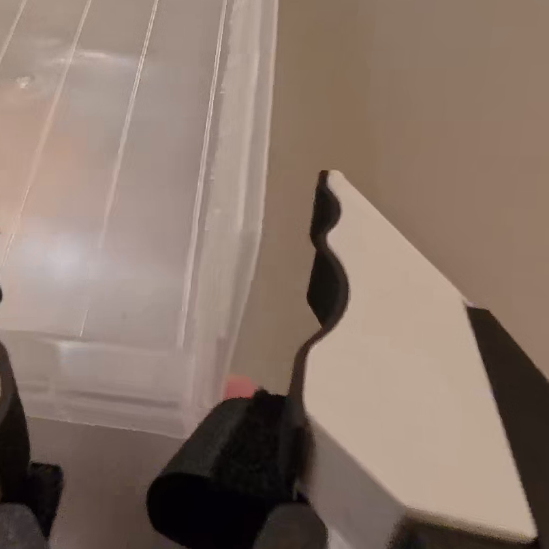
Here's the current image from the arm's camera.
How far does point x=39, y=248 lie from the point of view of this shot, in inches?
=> Approximately 7.6 in.
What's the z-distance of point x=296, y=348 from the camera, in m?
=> About 0.188 m from the camera.
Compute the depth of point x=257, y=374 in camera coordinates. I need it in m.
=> The camera is 0.182 m from point x=257, y=374.
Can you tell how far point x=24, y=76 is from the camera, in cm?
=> 23.2 cm or so.
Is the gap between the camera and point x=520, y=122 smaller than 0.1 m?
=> No
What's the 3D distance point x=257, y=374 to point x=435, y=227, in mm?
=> About 85 mm, straight-line.
